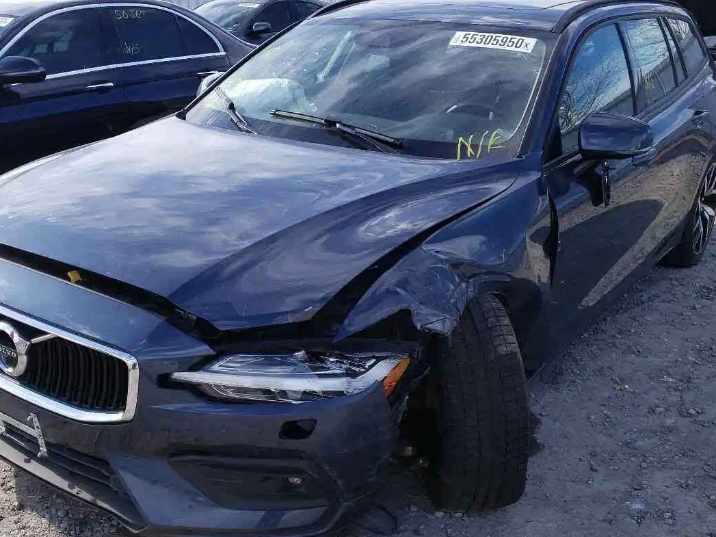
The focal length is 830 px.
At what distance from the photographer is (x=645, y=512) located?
3018 mm

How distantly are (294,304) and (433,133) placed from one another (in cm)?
125

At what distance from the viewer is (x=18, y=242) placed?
249 centimetres

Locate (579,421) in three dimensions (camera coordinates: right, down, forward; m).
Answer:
(0.95, 0.66, 3.65)

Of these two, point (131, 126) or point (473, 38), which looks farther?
point (131, 126)

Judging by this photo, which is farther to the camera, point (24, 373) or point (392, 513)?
point (392, 513)

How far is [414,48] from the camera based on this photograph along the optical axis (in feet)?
11.9

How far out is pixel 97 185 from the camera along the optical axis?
2.86 m

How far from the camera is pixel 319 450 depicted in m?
2.22

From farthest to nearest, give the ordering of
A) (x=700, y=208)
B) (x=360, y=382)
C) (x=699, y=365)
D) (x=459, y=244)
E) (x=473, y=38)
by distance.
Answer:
(x=700, y=208)
(x=699, y=365)
(x=473, y=38)
(x=459, y=244)
(x=360, y=382)

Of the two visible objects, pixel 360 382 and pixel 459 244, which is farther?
pixel 459 244

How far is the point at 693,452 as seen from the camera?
345cm

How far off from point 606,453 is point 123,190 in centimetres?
215

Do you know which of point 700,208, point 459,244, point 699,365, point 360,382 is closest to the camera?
point 360,382

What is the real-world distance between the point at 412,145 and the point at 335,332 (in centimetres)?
116

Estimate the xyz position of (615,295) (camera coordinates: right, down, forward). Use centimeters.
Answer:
(124, 13, 410)

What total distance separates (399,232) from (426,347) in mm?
376

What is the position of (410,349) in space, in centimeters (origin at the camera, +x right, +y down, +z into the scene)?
(15, 23, 237)

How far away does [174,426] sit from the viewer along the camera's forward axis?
2173mm

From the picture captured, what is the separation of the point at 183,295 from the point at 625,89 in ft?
8.89

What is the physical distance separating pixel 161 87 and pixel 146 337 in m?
4.39

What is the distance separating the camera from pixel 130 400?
2168 mm

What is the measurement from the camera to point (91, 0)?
19.8ft
